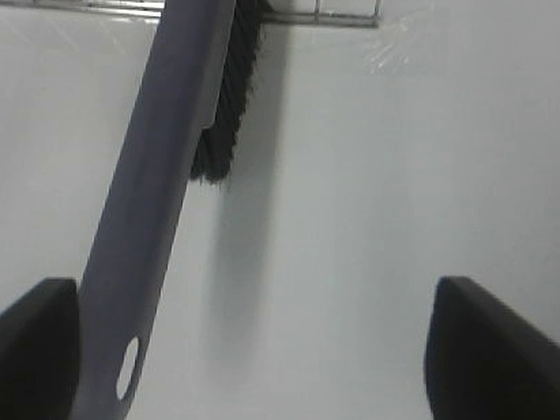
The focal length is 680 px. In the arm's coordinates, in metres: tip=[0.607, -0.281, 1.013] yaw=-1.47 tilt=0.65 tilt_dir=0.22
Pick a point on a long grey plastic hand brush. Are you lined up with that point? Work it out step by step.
Long grey plastic hand brush: pixel (179, 93)
Spot straight below the gripper: (286, 341)
Offset right in the picture ≈ -0.041 m
Offset up in the picture ≈ 0.101 m
Picture right, in the arm's axes = (cos(yaw), sin(yaw)) = (cos(-1.47), sin(-1.47)) = (0.101, -0.995)
Picture up, in the arm's axes = (-sin(yaw), cos(yaw)) = (0.995, 0.101)
Move = offset right · picture right + offset up · picture up = -0.041 · (0.101, -0.995) + 0.101 · (0.995, 0.101) = (0.096, 0.051) m
Target = tip + move = (0.607, -0.281) + (0.096, 0.051) = (0.703, -0.230) m
Length of the move = √(0.096² + 0.051²) = 0.109 m
Lined up (within 0.02 m)? 0.109 ≥ 0.02, so no
